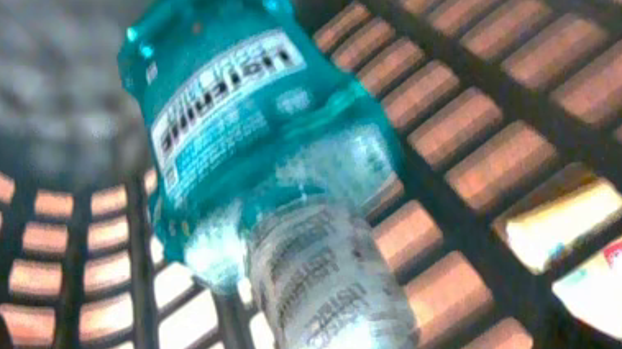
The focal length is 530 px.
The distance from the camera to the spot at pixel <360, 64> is 21 centimeters.
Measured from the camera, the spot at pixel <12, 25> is 22 centimeters away.
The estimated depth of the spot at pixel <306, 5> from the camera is 25 centimeters.
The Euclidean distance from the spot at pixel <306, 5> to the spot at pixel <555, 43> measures 12 centimeters.
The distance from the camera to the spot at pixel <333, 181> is 15 centimeters.
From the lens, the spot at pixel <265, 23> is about 18 centimeters away.
